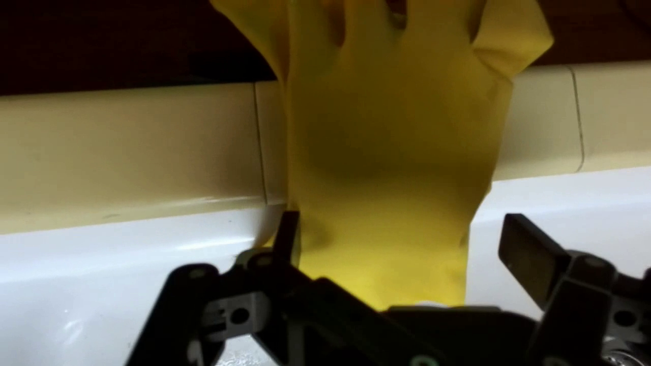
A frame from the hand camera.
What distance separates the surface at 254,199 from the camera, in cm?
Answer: 16.2 centimetres, roughly.
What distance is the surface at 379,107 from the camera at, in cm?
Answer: Around 14.0 centimetres.
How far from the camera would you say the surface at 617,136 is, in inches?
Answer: I'd estimate 7.2 inches.
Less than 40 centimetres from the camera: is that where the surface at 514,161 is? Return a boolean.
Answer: True
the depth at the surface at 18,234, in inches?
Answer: The depth is 6.3 inches.
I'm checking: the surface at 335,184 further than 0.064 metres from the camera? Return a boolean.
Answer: True
